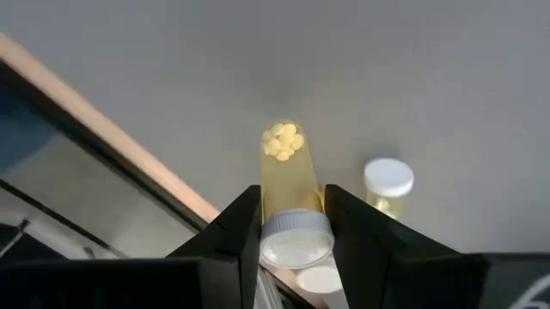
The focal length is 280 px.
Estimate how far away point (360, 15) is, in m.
0.124
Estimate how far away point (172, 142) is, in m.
0.177
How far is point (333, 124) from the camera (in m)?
0.158
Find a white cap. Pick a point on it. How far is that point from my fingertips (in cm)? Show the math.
Where the fingertips would meet: at (299, 201), depth ~ 10.9 cm
White cap: at (388, 174), depth ~ 16.1 cm
Ahead = object depth - fingertip depth = 16.1 - 10.9 = 5.2 cm
Right of the fingertips ~ 5.6 cm
Down from the fingertips ~ -0.7 cm
Straight-line distance = sqrt(ahead**2 + right**2 + down**2) = sqrt(5.2**2 + 5.6**2 + (-0.7)**2) = 7.7 cm
